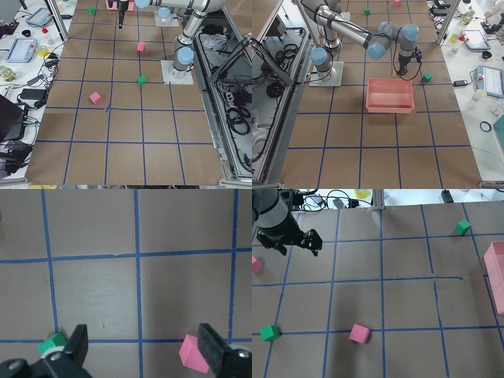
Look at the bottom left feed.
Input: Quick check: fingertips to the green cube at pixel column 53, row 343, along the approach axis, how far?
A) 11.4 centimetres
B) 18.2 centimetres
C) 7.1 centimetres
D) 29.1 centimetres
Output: D
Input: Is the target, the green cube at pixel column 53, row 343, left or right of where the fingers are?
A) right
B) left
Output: B
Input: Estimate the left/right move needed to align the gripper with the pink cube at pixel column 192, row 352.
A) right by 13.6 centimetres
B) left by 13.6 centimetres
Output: A
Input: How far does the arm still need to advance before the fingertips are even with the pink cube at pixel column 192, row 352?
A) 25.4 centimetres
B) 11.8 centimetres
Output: A
